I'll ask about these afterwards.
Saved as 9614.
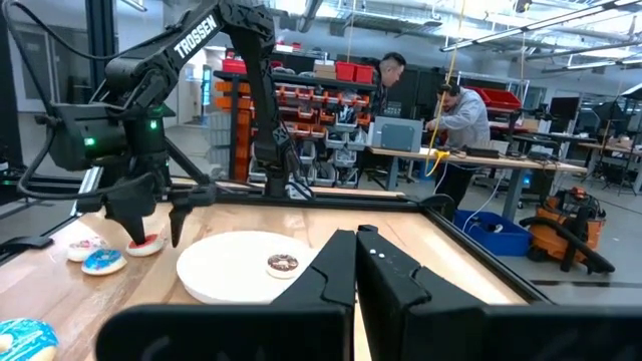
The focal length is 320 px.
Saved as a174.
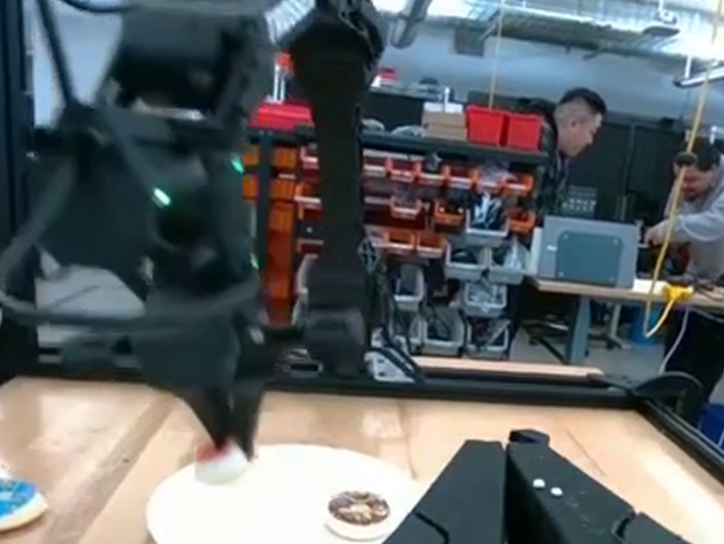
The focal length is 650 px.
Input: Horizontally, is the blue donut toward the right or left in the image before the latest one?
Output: left
